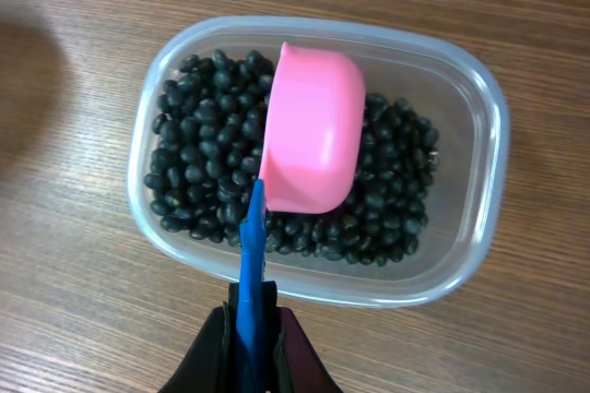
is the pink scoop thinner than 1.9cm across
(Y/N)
N
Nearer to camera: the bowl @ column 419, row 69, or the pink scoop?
pink scoop
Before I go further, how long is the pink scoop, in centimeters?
6.6
